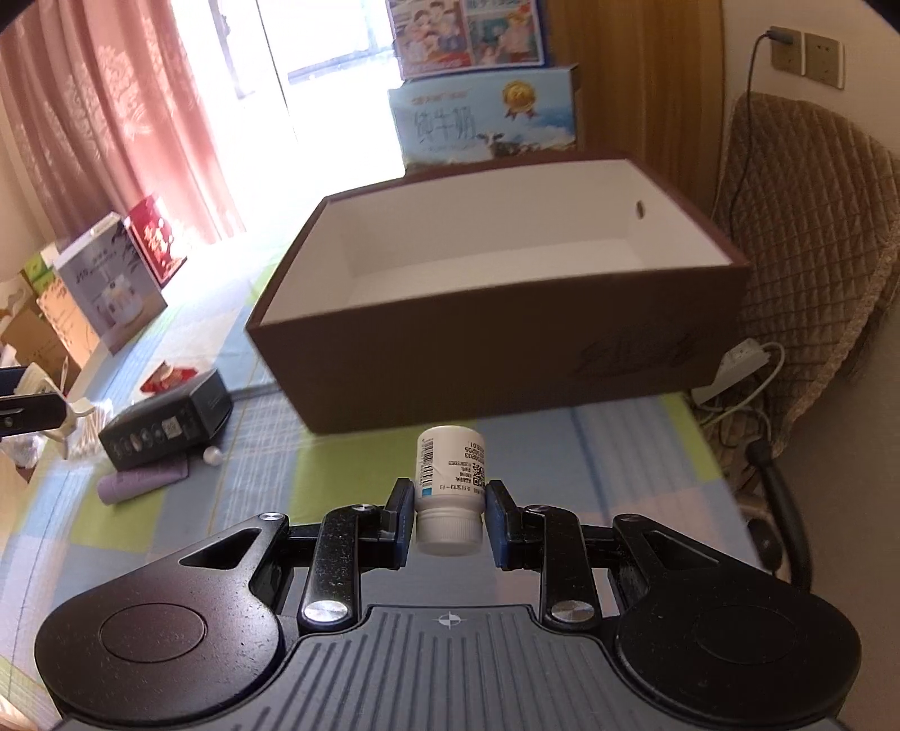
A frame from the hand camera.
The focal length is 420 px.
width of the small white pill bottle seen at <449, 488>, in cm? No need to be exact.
about 2 centimeters

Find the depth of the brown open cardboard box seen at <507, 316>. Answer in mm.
about 253 millimeters

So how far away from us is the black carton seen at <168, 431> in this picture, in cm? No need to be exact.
about 32 centimeters

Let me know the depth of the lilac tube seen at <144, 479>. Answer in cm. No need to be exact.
about 32 centimeters

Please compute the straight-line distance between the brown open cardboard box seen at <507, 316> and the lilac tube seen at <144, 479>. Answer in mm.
about 364 millimeters

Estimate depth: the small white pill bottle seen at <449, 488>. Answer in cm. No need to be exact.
about 12 centimeters

